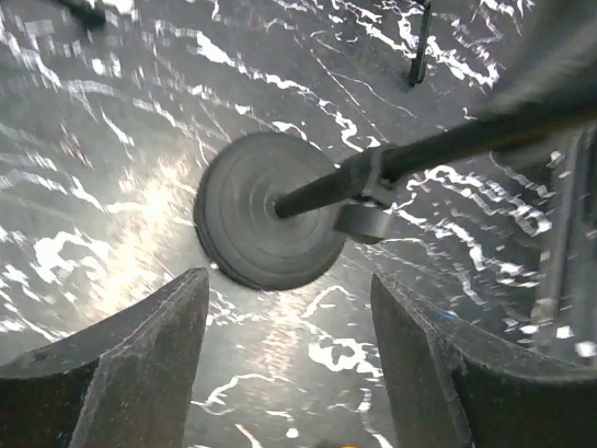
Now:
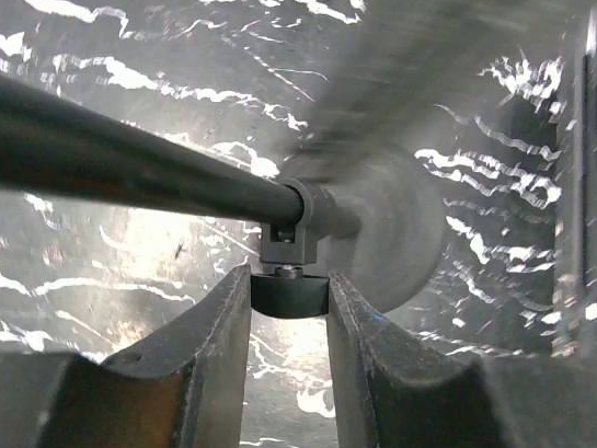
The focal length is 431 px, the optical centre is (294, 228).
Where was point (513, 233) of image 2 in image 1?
[506, 251]
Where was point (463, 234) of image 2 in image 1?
[465, 242]
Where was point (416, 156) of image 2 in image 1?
[436, 169]
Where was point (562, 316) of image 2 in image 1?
[538, 330]
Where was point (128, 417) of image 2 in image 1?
on the gripper
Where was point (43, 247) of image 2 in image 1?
[120, 173]
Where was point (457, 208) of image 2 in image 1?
[463, 219]
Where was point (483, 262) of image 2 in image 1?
[478, 269]
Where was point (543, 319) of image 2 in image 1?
[522, 328]
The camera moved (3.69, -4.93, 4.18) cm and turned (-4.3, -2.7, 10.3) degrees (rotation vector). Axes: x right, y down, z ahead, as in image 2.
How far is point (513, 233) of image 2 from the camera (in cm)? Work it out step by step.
Same point in image 1: (506, 251)
Lens distortion: small
With the camera's turn undone = (506, 251) rotated by (4.3, 2.7, -10.3) degrees = (530, 178)
Shift in y = 178 - 233 = -55 px
Pixels from centre = 178 - 228 = -50 px
Depth = (focal length * move down - pixels from centre * move ahead) / shift = (431 * (-4.93) - (-50) * 4.18) / (-55) = (-2124.83 - (-209)) / (-55) = -1915.83 / (-55) = 34.8 cm
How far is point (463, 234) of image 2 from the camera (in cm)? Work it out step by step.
Same point in image 1: (465, 242)
Lens distortion: small
With the camera's turn undone = (465, 242) rotated by (4.3, 2.7, -10.3) degrees = (486, 176)
Shift in y = 176 - 234 = -58 px
Pixels from centre = 176 - 228 = -52 px
Depth = (focal length * move down - pixels from centre * move ahead) / shift = (431 * (-4.93) - (-52) * 4.18) / (-58) = (-2124.83 - (-217.36)) / (-58) = -1907.47 / (-58) = 32.9 cm
